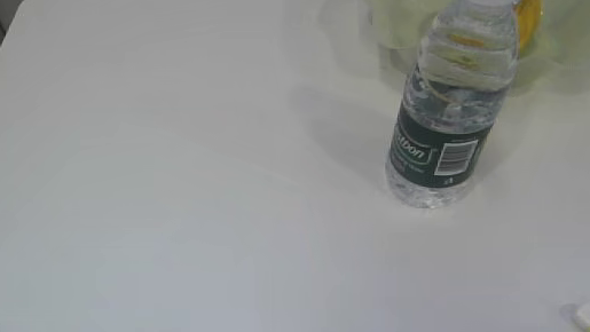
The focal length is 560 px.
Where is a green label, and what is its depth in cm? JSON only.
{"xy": [429, 157], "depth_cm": 36.2}
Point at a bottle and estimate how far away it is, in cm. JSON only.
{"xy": [457, 87], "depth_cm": 32.0}
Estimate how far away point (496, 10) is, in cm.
28.4
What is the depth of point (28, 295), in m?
0.396
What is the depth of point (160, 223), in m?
0.420
